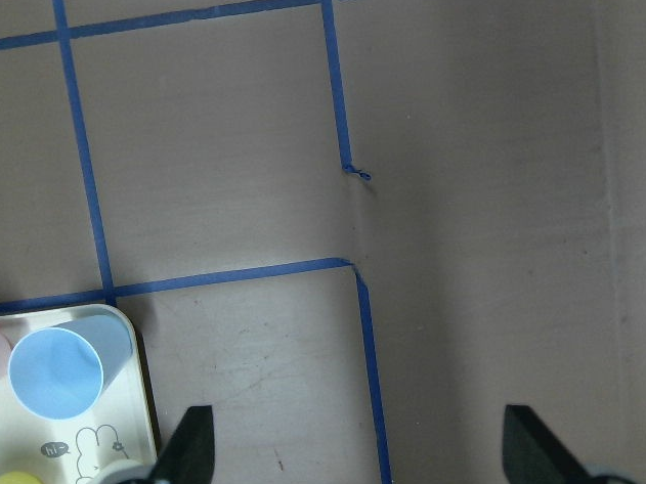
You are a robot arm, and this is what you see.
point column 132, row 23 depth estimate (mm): 430
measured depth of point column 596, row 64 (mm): 430
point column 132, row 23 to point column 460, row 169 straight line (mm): 326
